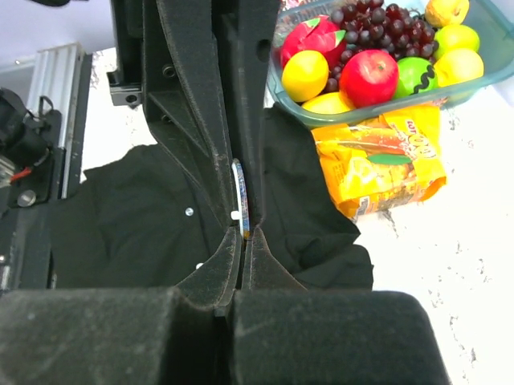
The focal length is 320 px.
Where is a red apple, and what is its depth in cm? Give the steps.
Position in the image: (370, 76)
Endpoints: (340, 78), (398, 78)
Span in pixels = 398 − 340 = 58 px
True span ≈ 7.6 cm
Distance = focal length × true span ÷ span in pixels = 320 × 7.6 ÷ 58 = 41.9 cm
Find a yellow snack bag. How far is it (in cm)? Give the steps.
Position in the image: (381, 164)
Endpoints: (324, 175), (439, 149)
Span in pixels = √((439 − 324)² + (175 − 149)²) = 118 px
True span ≈ 15.5 cm
Distance = focal length × true span ÷ span in pixels = 320 × 15.5 ÷ 118 = 42.0 cm
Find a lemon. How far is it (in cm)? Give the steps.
Position in the image: (306, 71)
Endpoints: (283, 86), (327, 64)
Span in pixels = √((327 − 283)² + (86 − 64)²) = 49 px
True span ≈ 6.9 cm
Distance = focal length × true span ÷ span in pixels = 320 × 6.9 ÷ 49 = 45.1 cm
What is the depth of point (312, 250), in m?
0.374
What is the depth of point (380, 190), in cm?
39.1
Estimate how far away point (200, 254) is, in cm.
44.3
